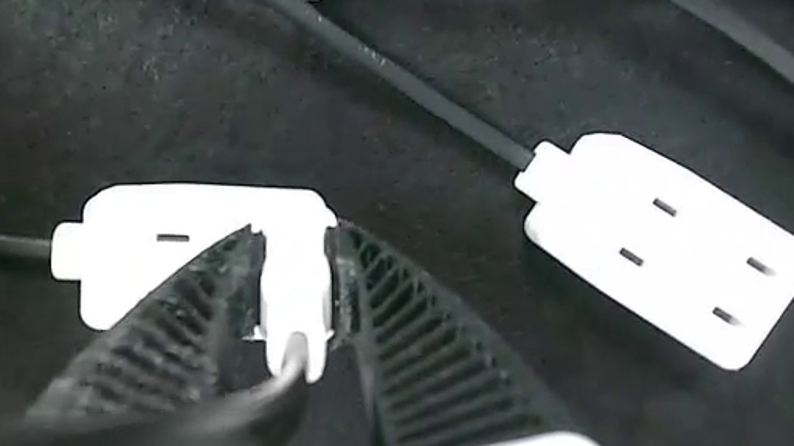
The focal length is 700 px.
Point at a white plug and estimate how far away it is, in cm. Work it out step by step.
Pixel: (670, 247)
Opposite edges: (615, 301), (695, 175)
Apparent size = sqrt((695 - 615)**2 + (301 - 175)**2) = 149 px
Real size ~ 2.8 cm
Distance = focal length * real size / apparent size = 700 * 2.8 / 149 = 13.2 cm
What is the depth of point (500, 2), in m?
0.149
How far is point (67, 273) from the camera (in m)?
0.147
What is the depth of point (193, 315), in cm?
10.5
